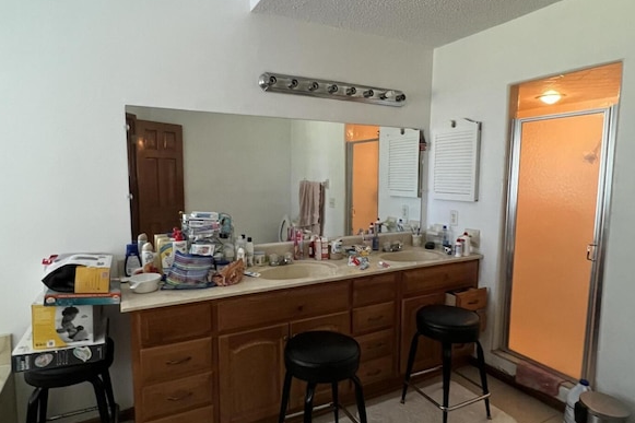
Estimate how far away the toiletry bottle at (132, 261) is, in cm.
199.9
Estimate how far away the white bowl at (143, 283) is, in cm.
184.2
